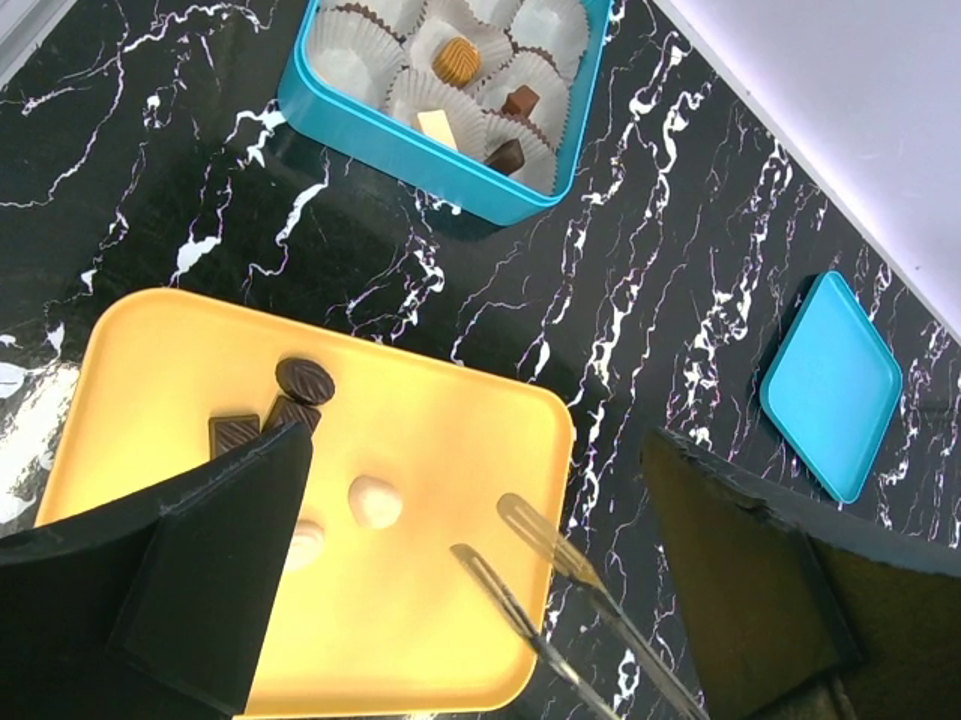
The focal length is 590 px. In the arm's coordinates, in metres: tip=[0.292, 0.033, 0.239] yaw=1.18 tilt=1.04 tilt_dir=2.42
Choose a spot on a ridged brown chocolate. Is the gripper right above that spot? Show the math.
Ridged brown chocolate: pixel (305, 381)
Going straight down, the gripper lands at: (292, 424)
Offset right in the image ≈ 0.003 m
Offset up in the image ≈ 0.024 m
Image right, in the arm's axes = (cos(yaw), sin(yaw)) = (cos(1.18), sin(1.18)) = (0.381, 0.925)
Image up, in the arm's axes = (-sin(yaw), cos(yaw)) = (-0.925, 0.381)
Move = offset right * image right + offset up * image up = 0.003 * (0.381, 0.925) + 0.024 * (-0.925, 0.381) = (-0.021, 0.012) m
Goal = tip + move = (0.292, 0.033) + (-0.021, 0.012) = (0.271, 0.045) m
Length of the move = sqrt((-0.021)^2 + 0.012^2) = 0.024 m
Lined up (within 0.02 m)? 0.024 >= 0.02, so no
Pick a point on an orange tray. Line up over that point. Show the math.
Orange tray: pixel (382, 629)
Going straight down, the gripper lands at: (292, 424)
Offset right in the image ≈ 0.059 m
Offset up in the image ≈ -0.129 m
Image right, in the arm's axes = (cos(yaw), sin(yaw)) = (cos(1.18), sin(1.18)) = (0.381, 0.925)
Image up, in the arm's axes = (-sin(yaw), cos(yaw)) = (-0.925, 0.381)
Move = offset right * image right + offset up * image up = 0.059 * (0.381, 0.925) + (-0.129) * (-0.925, 0.381) = (0.142, 0.005) m
Goal = tip + move = (0.292, 0.033) + (0.142, 0.005) = (0.434, 0.038) m
Length of the move = sqrt(0.142^2 + 0.005^2) = 0.142 m
Lined up to begin with (within 0.02 m)? 0.142 >= 0.02, so no
